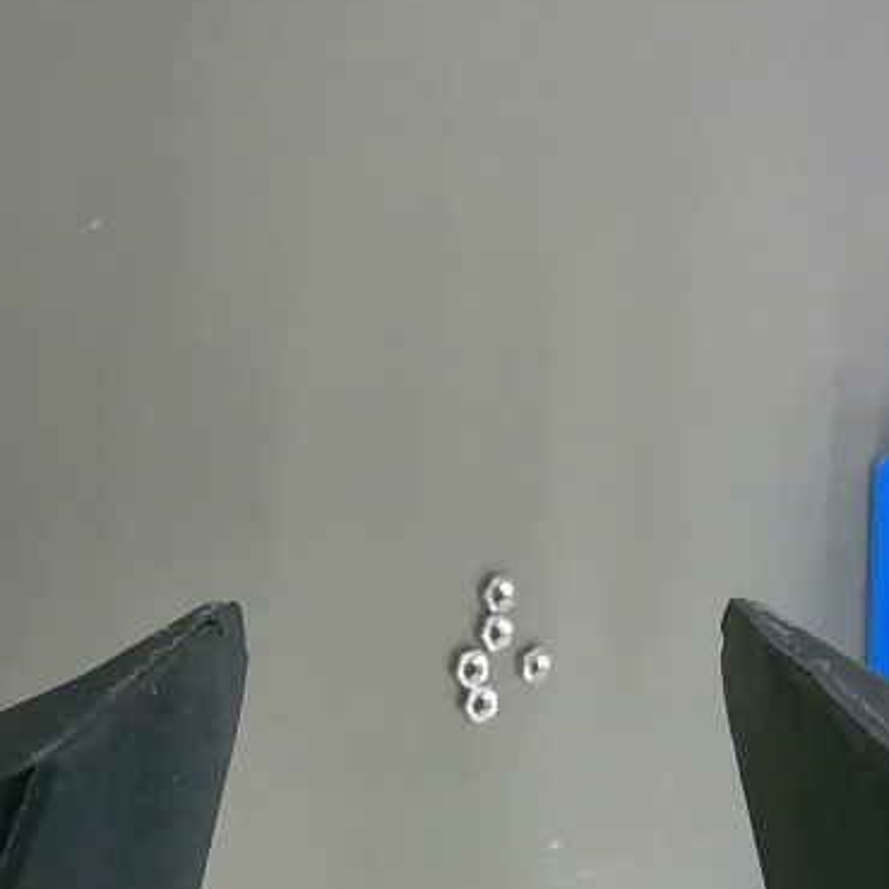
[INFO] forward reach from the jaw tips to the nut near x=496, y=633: 12 centimetres
